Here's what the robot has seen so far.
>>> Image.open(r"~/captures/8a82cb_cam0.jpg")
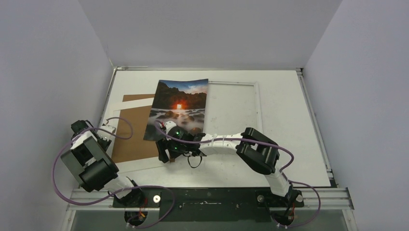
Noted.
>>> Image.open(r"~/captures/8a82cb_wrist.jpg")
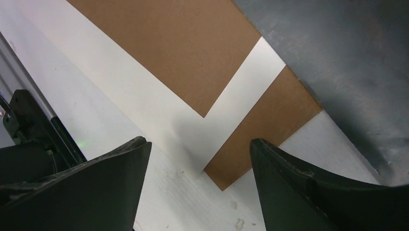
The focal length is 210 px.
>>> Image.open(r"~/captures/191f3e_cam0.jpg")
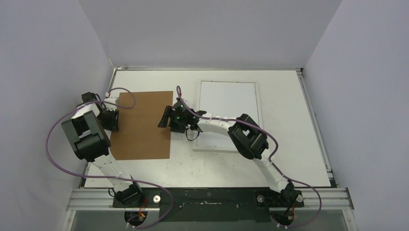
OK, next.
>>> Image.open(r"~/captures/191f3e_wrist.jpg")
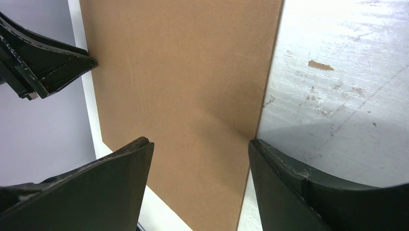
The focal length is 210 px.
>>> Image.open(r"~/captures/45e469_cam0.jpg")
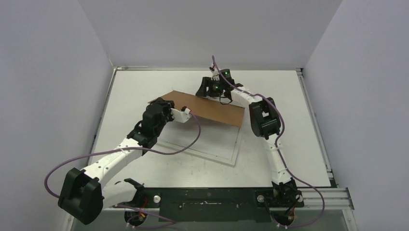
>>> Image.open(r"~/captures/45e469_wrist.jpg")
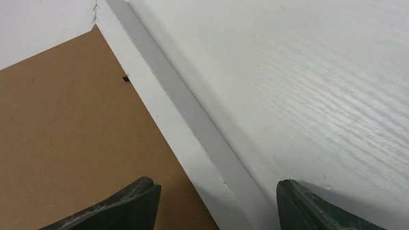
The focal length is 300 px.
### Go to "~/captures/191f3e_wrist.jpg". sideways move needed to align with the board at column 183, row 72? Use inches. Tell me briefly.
0.5 in left, approximately.

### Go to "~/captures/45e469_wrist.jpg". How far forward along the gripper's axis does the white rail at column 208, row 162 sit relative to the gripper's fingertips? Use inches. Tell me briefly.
0.4 in more.

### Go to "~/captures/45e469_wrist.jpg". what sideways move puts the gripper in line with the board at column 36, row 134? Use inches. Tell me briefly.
Approximately 4.5 in left.

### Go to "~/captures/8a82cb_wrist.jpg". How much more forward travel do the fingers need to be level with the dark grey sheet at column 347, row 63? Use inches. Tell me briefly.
Looks like 0.8 in.

